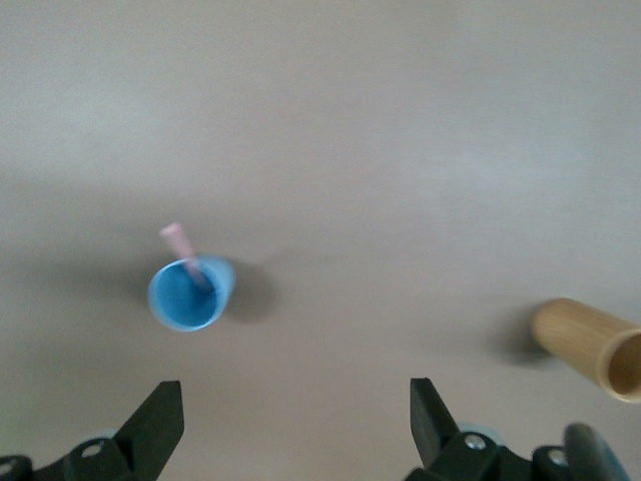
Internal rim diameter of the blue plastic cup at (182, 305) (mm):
72
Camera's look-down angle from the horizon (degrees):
82
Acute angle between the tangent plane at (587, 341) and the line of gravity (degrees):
1
